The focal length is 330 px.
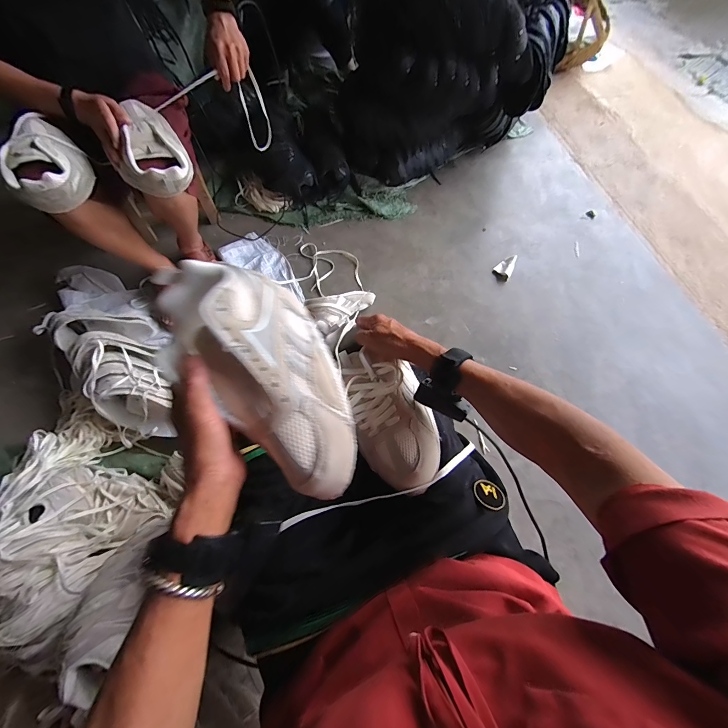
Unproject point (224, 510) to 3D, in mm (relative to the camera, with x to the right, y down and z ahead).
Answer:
(-116, 121, 275)

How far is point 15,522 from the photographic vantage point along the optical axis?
731mm

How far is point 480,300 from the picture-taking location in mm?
1280

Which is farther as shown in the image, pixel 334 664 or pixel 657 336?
pixel 657 336

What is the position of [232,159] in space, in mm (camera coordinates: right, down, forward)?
(-583, -908, 1471)

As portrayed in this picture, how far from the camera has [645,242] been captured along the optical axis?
1438 millimetres

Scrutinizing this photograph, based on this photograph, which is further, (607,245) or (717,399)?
(607,245)

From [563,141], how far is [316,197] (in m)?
1.334

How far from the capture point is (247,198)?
57.68 inches

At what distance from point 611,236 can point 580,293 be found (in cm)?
37.0

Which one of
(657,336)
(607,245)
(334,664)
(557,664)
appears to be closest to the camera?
(557,664)

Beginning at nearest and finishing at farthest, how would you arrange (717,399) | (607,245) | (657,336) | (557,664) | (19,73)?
(557,664) → (19,73) → (717,399) → (657,336) → (607,245)

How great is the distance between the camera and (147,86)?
36.70 inches

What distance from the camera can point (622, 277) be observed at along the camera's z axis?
4.375 ft

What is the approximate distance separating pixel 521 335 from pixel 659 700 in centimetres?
118.7

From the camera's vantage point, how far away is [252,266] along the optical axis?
4.257ft

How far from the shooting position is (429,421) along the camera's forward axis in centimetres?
47.3

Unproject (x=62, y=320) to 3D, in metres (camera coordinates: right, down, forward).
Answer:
(-0.979, -0.140, 1.078)

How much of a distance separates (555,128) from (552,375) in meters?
1.416

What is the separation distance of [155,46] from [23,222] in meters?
0.999

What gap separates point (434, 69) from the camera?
1059mm

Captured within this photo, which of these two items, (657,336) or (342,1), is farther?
(342,1)

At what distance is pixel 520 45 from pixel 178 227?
1230 millimetres
